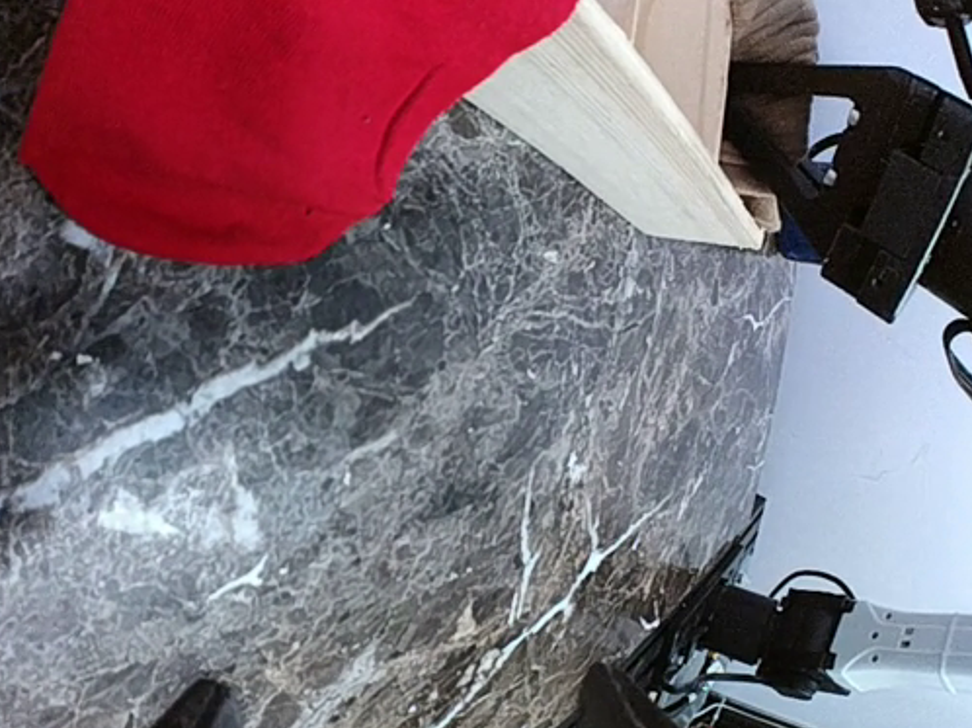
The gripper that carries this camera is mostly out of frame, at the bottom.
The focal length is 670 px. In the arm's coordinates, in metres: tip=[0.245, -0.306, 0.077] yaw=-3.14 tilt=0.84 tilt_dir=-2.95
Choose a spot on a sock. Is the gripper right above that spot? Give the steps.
Sock: at (262, 43)
Where the gripper would land: (175, 545)
Gap right in the picture ≈ 0.003 m
Gap up in the picture ≈ 0.094 m
Picture right, in the arm's axes = (cos(yaw), sin(yaw)) = (cos(-3.14), sin(-3.14)) = (-1.000, -0.002)
Picture up, in the arm's axes = (-sin(yaw), cos(yaw)) = (0.002, -1.000)
Move = gap right × picture right + gap up × picture up = 0.003 × (-1.000, -0.002) + 0.094 × (0.002, -1.000) = (-0.003, -0.094) m
New position = tip + move = (0.245, -0.306) + (-0.003, -0.094) = (0.242, -0.400) m
Distance to move = √((-0.003)² + (-0.094)²) = 0.094 m
Lined up (within 0.02 m)? 0.094 ≥ 0.02, so no
